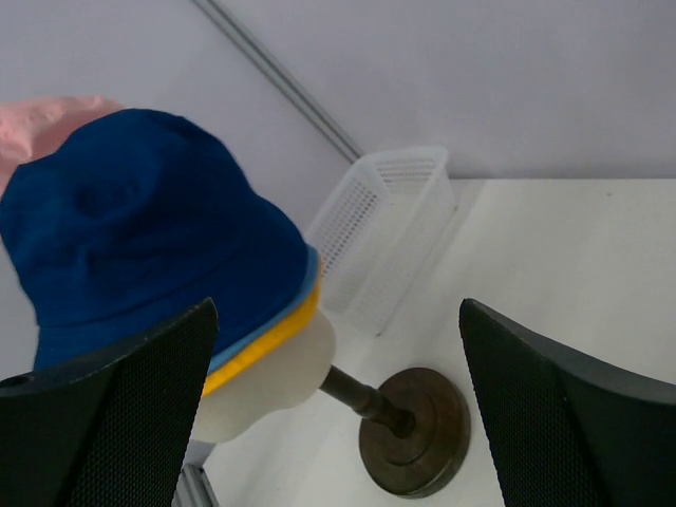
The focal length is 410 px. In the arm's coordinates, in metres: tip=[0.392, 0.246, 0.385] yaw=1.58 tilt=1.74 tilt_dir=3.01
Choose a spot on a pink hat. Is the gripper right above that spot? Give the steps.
Pink hat: pixel (36, 126)
Where the gripper would land: below the image
Offset right in the image: about -0.248 m
Offset up in the image: about 0.278 m
Image right, in the arm's axes = (cos(yaw), sin(yaw)) = (cos(1.58), sin(1.58)) = (-0.009, 1.000)
Image up, in the arm's axes = (-sin(yaw), cos(yaw)) = (-1.000, -0.009)
Move = offset right * image right + offset up * image up = -0.248 * (-0.009, 1.000) + 0.278 * (-1.000, -0.009) = (-0.276, -0.251) m
Goal = tip + move = (0.392, 0.246) + (-0.276, -0.251) = (0.116, -0.005) m
Length of the move = sqrt((-0.276)^2 + (-0.251)^2) = 0.373 m
Lined up (within 0.02 m)? 0.373 >= 0.02, so no
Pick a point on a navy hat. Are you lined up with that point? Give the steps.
Navy hat: pixel (139, 222)
Where the gripper would land: below the image
Offset right in the image: about -0.112 m
Offset up in the image: about 0.099 m
Image right, in the arm's axes = (cos(yaw), sin(yaw)) = (cos(1.58), sin(1.58)) = (-0.009, 1.000)
Image up, in the arm's axes = (-sin(yaw), cos(yaw)) = (-1.000, -0.009)
Move = offset right * image right + offset up * image up = -0.112 * (-0.009, 1.000) + 0.099 * (-1.000, -0.009) = (-0.098, -0.113) m
Goal = tip + move = (0.392, 0.246) + (-0.098, -0.113) = (0.294, 0.133) m
Length of the move = sqrt((-0.098)^2 + (-0.113)^2) = 0.150 m
Lined up (within 0.02 m)? 0.150 >= 0.02, so no
